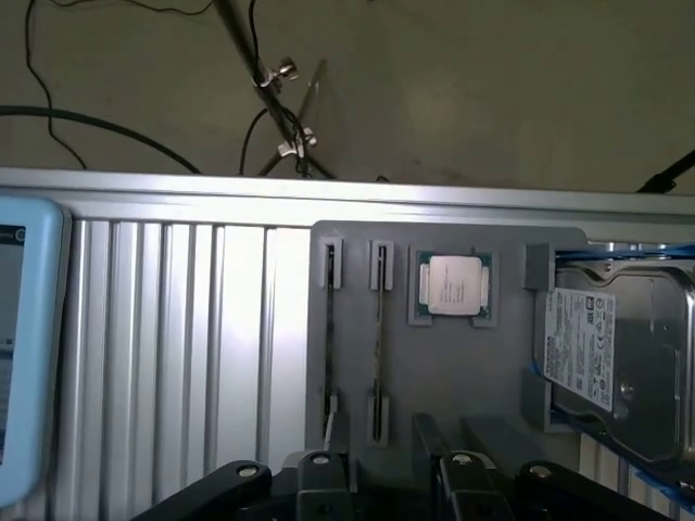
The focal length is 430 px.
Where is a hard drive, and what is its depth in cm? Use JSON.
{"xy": [645, 423], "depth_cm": 19.7}
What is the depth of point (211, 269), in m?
0.326
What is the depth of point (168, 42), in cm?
118.7
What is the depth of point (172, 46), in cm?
118.7
